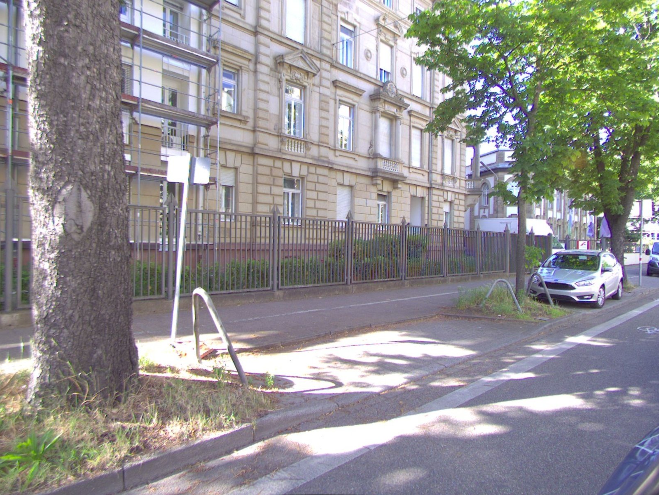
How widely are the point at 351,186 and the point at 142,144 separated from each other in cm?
1009

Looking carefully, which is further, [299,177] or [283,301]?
[299,177]

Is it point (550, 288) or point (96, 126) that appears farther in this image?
point (550, 288)

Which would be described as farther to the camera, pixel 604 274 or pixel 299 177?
pixel 299 177

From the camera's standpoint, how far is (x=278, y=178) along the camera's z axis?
16.7m

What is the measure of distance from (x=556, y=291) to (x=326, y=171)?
10.6 meters

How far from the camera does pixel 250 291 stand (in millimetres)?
9269

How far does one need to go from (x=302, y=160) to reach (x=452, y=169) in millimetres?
12761

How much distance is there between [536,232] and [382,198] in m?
7.78

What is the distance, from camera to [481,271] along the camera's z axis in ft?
57.1

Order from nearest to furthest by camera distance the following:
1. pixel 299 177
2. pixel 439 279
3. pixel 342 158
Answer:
pixel 439 279 < pixel 299 177 < pixel 342 158

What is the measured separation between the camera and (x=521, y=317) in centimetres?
855

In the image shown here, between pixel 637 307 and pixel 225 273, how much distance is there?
10638 mm

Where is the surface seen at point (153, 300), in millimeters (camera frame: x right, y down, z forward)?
(-3360, 969, 7709)

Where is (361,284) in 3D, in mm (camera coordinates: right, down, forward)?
(911, 1015, 11669)

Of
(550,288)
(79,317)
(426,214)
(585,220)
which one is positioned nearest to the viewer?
(79,317)

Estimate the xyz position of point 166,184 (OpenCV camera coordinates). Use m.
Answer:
(-5.83, -2.16, 14.48)

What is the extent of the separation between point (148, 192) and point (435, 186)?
16.9 meters

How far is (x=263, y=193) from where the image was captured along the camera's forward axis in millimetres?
16246

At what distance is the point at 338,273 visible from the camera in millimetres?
11217

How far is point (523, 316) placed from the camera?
8.59m

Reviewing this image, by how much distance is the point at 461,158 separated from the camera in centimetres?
2685

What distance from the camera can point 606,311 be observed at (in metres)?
10.3
